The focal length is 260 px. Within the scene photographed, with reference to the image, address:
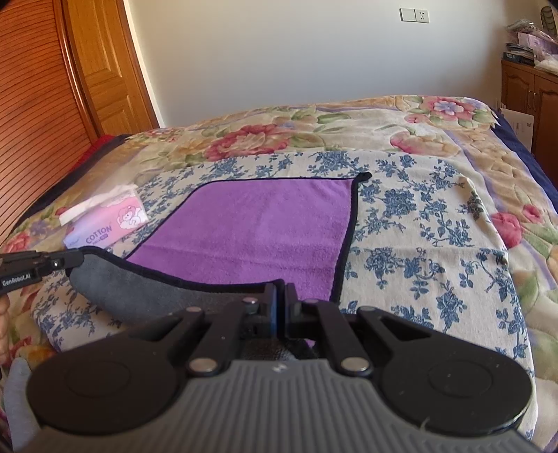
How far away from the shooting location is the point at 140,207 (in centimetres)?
38.0

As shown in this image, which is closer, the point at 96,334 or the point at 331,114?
the point at 96,334

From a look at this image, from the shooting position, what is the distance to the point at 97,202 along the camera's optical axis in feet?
1.09

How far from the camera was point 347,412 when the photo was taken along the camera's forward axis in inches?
1.58

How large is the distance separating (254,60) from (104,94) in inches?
41.39

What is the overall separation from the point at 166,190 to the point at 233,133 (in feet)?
1.20

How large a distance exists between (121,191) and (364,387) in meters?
0.43

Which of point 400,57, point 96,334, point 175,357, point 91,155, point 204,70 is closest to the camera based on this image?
point 175,357

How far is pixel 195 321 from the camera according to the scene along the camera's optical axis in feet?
0.25

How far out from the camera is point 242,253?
0.29 m

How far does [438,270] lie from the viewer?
21.8 centimetres

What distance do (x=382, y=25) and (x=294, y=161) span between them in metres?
1.30

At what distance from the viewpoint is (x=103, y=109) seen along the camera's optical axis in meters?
1.29

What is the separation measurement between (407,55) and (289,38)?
708 millimetres

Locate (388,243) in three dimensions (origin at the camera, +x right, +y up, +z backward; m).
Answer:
(0.119, -0.015, -0.266)

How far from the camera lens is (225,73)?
148.5 cm

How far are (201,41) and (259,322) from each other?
188.4cm

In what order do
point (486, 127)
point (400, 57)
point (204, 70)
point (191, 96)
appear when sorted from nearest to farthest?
point (486, 127) → point (400, 57) → point (204, 70) → point (191, 96)

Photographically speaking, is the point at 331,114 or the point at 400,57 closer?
the point at 331,114

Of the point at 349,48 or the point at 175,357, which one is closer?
the point at 175,357

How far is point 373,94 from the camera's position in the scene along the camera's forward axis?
4.403ft

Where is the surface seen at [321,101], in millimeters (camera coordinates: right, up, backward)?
(255, 802, -1469)

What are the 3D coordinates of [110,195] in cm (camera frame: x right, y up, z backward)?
(-27.3, 5.4, -34.8)
